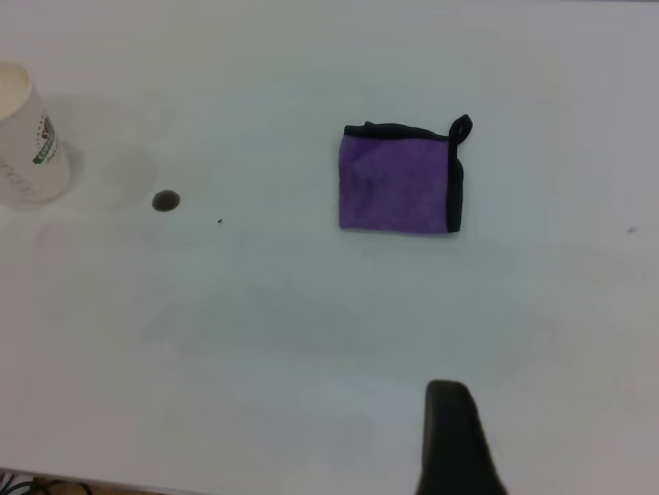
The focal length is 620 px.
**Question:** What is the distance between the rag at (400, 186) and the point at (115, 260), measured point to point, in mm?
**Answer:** 270 millimeters

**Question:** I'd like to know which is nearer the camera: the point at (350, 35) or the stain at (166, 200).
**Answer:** the stain at (166, 200)

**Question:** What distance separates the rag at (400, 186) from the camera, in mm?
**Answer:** 586 millimeters

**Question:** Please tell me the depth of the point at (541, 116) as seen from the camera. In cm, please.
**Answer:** 62.5 centimeters

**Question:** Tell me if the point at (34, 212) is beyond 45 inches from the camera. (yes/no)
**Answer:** no

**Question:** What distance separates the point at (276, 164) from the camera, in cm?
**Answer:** 61.8 centimeters

